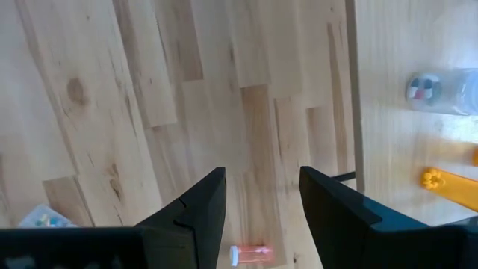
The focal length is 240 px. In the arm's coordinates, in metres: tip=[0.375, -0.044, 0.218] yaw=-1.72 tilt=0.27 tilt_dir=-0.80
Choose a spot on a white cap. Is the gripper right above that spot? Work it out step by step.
White cap: at (234, 251)
Spot straight below the gripper: (224, 125)
Offset right in the image ≈ 0.015 m
Offset up in the image ≈ -0.194 m
Image right, in the arm's axes = (cos(yaw), sin(yaw)) = (cos(-1.72), sin(-1.72)) = (-0.149, -0.989)
Image up, in the arm's axes = (-sin(yaw), cos(yaw)) = (0.989, -0.149)
Move = offset right · image right + offset up · image up = 0.015 · (-0.149, -0.989) + (-0.194) · (0.989, -0.149) = (-0.194, 0.014) m
New position = tip + move = (0.375, -0.044) + (-0.194, 0.014) = (0.181, -0.030) m
Length of the move = √((-0.194)² + 0.014²) = 0.195 m
Lined up (within 0.02 m)? 0.195 ≥ 0.02, so no
